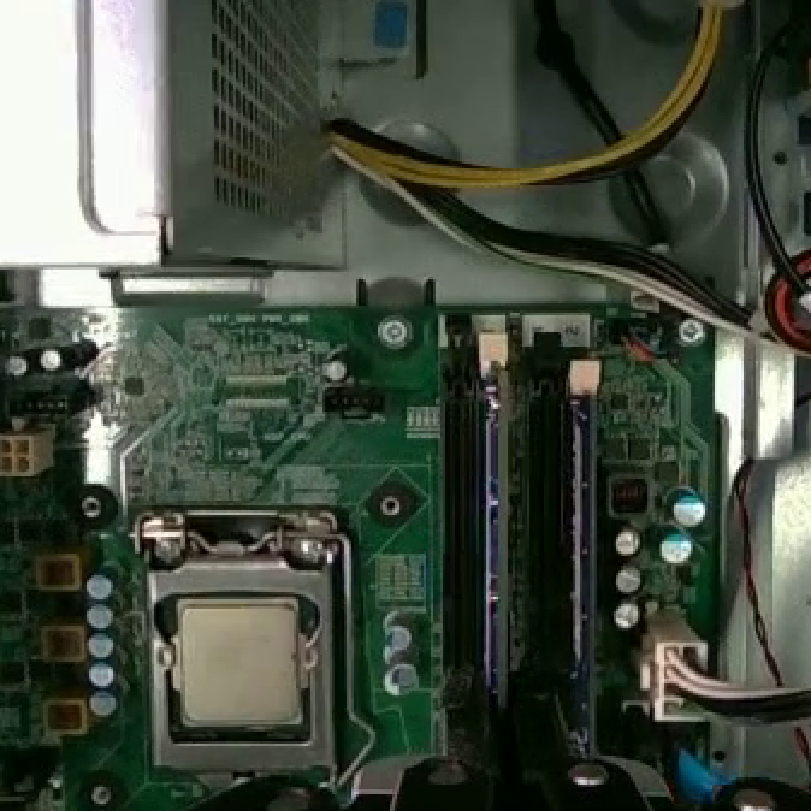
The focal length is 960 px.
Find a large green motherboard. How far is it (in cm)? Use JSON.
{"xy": [109, 561], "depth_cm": 23.8}
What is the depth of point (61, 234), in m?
0.093
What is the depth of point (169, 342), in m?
0.236
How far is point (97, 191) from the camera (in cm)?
9.2
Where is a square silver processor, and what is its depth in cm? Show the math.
Location: (237, 646)
Endpoints: (176, 664), (302, 664)
Size in pixels = 302 − 176 = 126 px
Real size ≈ 3.1 cm
Distance = focal length × real size / size in pixels = 960 × 3.1 / 126 = 23.6 cm
